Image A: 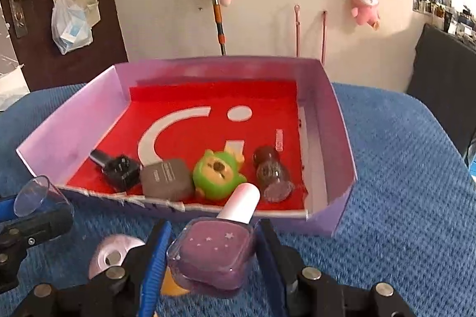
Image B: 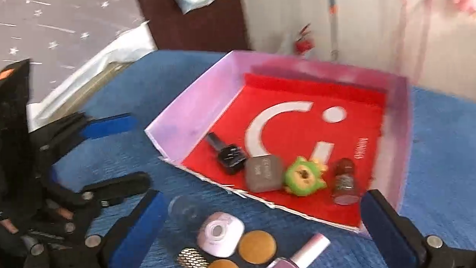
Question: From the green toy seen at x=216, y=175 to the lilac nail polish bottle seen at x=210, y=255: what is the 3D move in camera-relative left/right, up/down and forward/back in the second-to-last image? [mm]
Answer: 5 mm to the left, then 29 mm down, then 111 mm back.

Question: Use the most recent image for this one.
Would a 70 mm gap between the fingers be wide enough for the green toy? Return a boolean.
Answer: True

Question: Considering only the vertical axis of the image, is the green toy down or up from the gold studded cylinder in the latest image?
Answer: Up.

